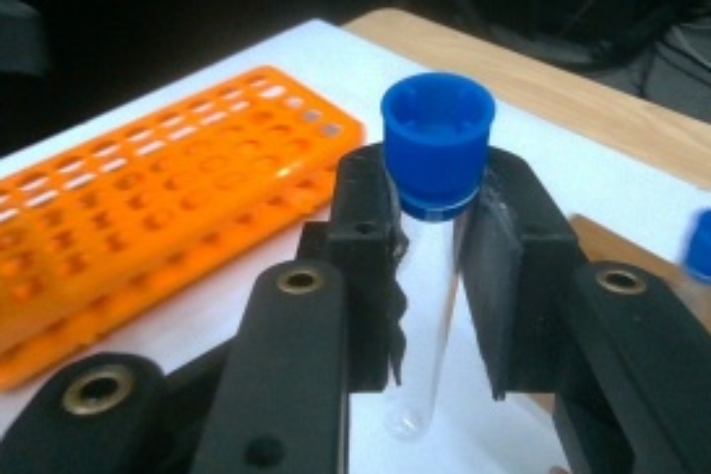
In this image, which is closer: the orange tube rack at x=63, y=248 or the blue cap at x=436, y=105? The blue cap.
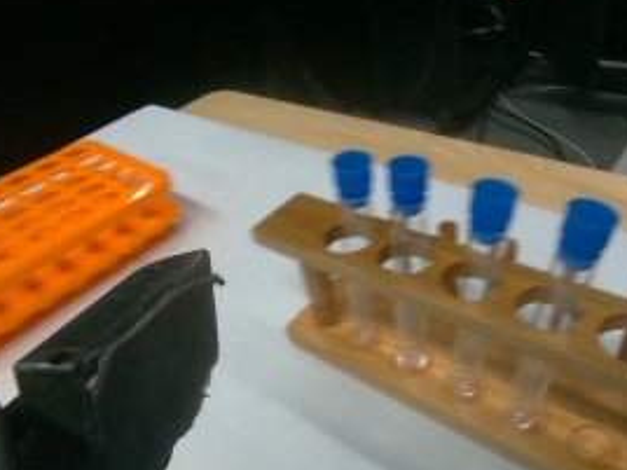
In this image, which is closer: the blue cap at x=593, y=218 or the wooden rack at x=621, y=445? The blue cap.
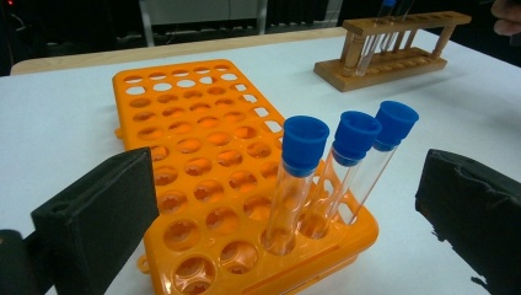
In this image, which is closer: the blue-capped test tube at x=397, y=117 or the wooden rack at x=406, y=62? The blue-capped test tube.
